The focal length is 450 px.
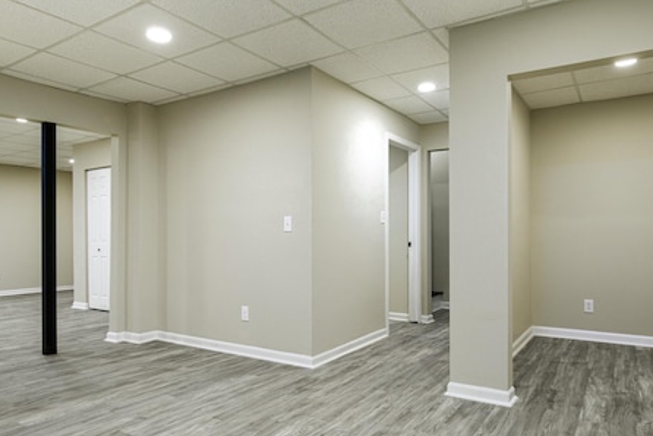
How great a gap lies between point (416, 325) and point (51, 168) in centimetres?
418

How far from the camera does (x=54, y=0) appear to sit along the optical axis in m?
2.78

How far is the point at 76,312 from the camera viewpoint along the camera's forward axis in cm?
664

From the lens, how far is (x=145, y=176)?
4.83m

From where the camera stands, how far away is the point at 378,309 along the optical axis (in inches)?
185

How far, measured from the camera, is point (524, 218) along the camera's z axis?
448 cm

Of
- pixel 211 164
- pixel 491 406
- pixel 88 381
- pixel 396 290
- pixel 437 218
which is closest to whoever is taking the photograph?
pixel 491 406

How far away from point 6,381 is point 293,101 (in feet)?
10.2

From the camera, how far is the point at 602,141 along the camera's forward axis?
4.48 meters

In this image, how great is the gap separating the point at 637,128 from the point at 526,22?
7.65 ft

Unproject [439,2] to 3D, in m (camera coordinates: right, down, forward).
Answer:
(0.67, -1.27, 2.73)

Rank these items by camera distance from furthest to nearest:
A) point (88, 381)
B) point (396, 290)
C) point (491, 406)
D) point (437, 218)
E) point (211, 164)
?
point (437, 218) > point (396, 290) > point (211, 164) > point (88, 381) > point (491, 406)

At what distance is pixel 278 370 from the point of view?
3.64m

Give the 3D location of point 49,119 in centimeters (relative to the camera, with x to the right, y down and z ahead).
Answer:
(-251, -89, 429)

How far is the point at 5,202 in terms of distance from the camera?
8.55m

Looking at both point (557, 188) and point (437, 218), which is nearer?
point (557, 188)

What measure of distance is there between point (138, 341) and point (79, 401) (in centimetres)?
168

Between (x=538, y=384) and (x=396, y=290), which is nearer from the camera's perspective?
(x=538, y=384)

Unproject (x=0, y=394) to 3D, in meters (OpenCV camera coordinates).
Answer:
(-2.24, 1.22, 3.17)

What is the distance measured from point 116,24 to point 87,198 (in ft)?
15.2

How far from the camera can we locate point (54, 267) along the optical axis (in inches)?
175

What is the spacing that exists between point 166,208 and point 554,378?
155 inches

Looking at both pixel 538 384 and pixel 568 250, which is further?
pixel 568 250
